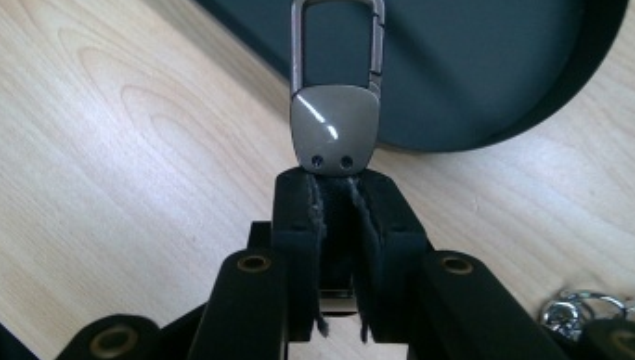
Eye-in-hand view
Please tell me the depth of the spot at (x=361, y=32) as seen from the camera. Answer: 19.8 cm.
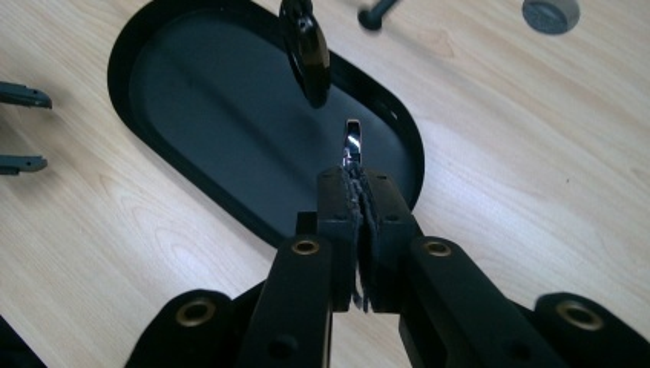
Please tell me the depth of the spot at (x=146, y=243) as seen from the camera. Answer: 28.5 cm.
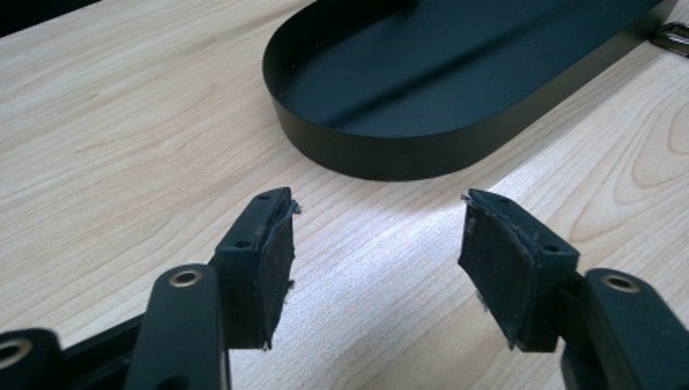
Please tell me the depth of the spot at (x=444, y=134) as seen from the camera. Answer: 15.2 cm.
